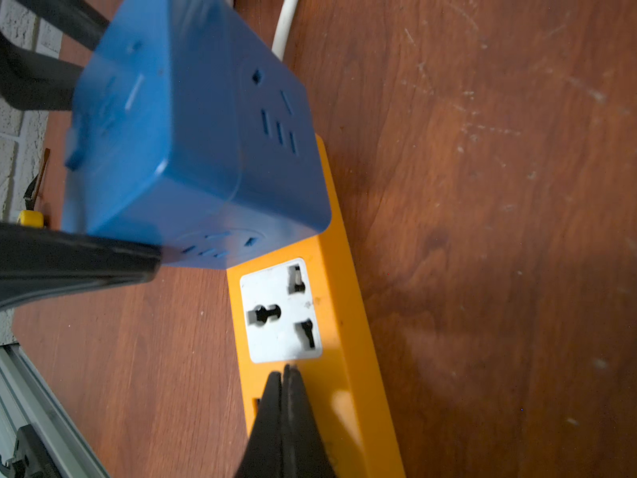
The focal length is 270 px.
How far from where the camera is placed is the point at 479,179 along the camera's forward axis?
10.4 centimetres

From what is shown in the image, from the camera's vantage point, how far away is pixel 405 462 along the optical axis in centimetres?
10.6

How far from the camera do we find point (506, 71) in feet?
0.340

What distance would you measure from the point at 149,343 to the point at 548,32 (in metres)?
0.259

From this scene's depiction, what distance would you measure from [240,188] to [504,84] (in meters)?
0.103

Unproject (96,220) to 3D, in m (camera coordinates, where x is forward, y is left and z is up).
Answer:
(0.061, 0.056, 0.004)

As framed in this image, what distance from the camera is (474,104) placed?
107 mm

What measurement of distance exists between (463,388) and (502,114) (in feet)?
0.299

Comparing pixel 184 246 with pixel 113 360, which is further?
pixel 113 360

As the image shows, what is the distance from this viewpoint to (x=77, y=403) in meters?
0.230

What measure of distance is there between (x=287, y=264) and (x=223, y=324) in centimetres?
7.9

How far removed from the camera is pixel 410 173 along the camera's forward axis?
115 mm

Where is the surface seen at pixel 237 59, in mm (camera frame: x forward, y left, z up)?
(71, 23, 46)

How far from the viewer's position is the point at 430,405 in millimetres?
104

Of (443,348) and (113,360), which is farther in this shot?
(113,360)

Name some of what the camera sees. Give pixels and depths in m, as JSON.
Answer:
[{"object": "orange strip", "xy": [335, 397], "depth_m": 0.088}]

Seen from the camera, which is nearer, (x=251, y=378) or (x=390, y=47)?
(x=251, y=378)

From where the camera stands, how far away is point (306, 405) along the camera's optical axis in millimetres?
76
